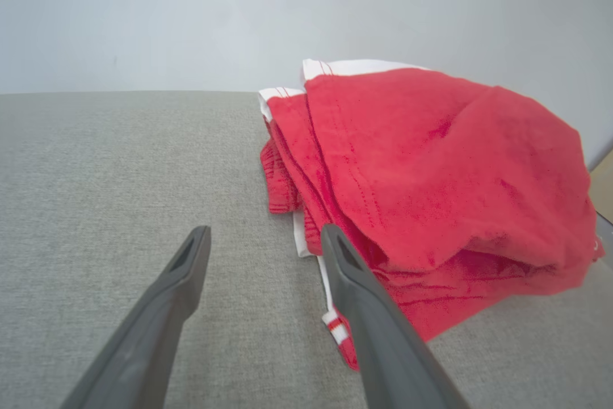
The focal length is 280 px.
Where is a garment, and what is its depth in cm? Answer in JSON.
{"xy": [422, 171], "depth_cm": 14.1}
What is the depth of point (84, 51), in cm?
44.2
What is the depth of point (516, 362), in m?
0.137
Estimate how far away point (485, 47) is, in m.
0.517
